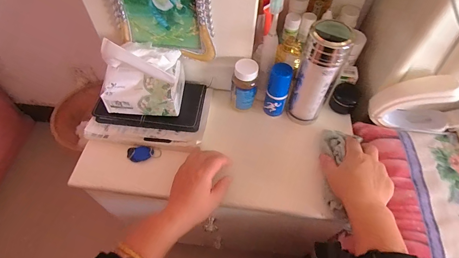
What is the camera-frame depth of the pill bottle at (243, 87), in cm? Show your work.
Edges: (246, 58), (241, 110)
Physical size parallel to the image plane ~ 9.2 cm
Size in pixels = sqrt((246 - 241)**2 + (110 - 58)**2) = 52 px
Focal length ~ 270 px
Distance from the camera = focal length * physical size / size in pixels = 270 * 9.2 / 52 = 47.8 cm
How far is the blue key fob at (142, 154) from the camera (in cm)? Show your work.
Edges: (126, 156), (160, 150)
Physical size parallel to the image plane ~ 6.0 cm
Size in pixels = sqrt((160 - 126)**2 + (156 - 150)**2) = 35 px
Distance from the camera = focal length * physical size / size in pixels = 270 * 6.0 / 35 = 46.3 cm
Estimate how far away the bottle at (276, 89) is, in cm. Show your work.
Edges: (284, 63), (270, 116)
Physical size parallel to the image plane ~ 9.7 cm
Size in pixels = sqrt((284 - 270)**2 + (116 - 63)**2) = 55 px
Distance from the camera = focal length * physical size / size in pixels = 270 * 9.7 / 55 = 47.6 cm
